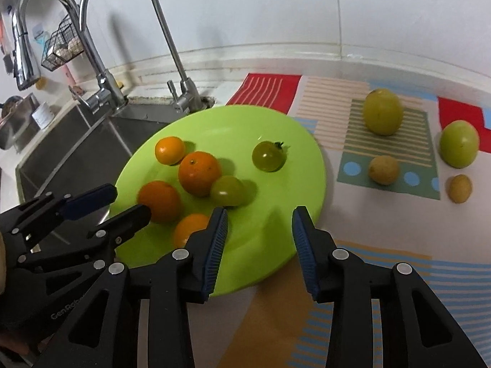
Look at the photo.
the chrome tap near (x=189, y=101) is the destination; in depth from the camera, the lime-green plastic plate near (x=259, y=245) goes farther
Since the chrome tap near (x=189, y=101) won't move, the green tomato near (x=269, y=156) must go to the left in the image to meet it.
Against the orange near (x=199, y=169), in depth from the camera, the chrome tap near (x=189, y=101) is farther.
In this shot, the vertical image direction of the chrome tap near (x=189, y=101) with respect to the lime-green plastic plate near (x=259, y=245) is up.
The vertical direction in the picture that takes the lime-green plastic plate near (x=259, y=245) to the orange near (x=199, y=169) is up.
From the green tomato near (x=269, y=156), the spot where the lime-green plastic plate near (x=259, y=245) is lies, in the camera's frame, 9 millimetres to the left, 64 millimetres down and 44 millimetres back.
